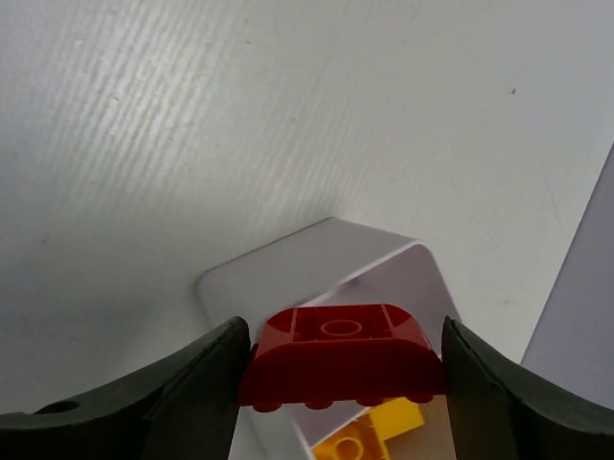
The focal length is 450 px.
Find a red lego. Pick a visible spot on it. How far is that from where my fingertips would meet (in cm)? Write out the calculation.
Where the fingertips would meet: at (345, 328), depth ~ 14.9 cm
Red lego: at (320, 357), depth ~ 12.6 cm
Forward = object depth - fingertip depth = 12.6 - 14.9 = -2.3 cm
Right of the fingertips ~ -0.6 cm
Down from the fingertips ~ 0.5 cm
Straight-line distance = sqrt(forward**2 + right**2 + down**2) = sqrt((-2.3)**2 + (-0.6)**2 + 0.5**2) = 2.4 cm
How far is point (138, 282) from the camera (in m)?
0.20
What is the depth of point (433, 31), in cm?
26.5
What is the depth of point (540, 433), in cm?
6.6
